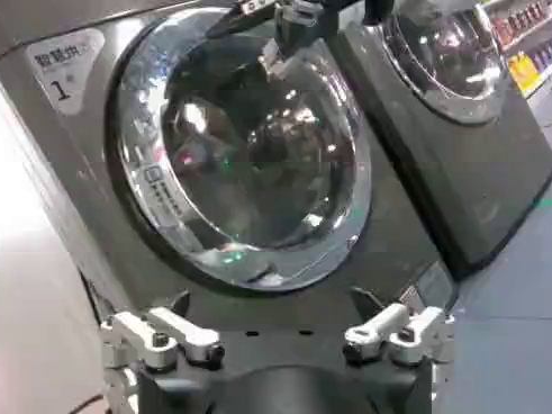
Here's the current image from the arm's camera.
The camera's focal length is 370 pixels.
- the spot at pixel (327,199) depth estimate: 77.3 centimeters
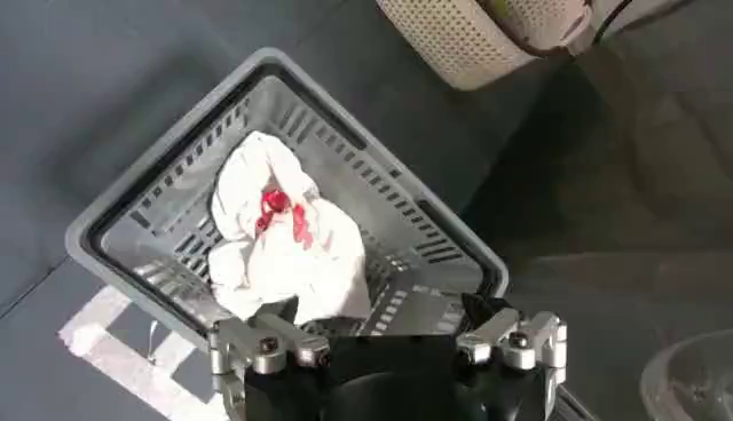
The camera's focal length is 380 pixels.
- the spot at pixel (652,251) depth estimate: 42.4 centimeters
